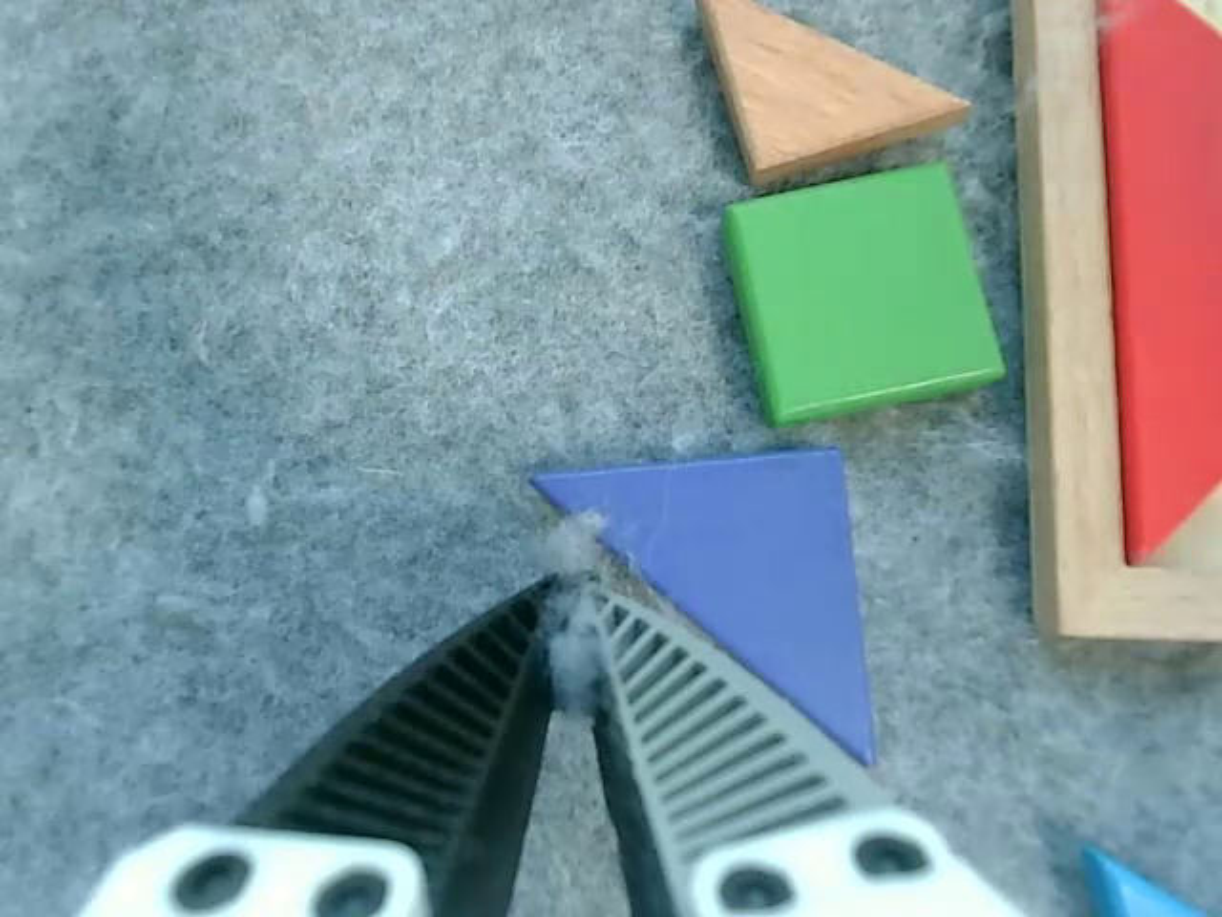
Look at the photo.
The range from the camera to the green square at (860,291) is 5.1 inches.
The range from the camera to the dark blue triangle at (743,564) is 5.0 inches.
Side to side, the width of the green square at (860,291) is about 1.4 inches.
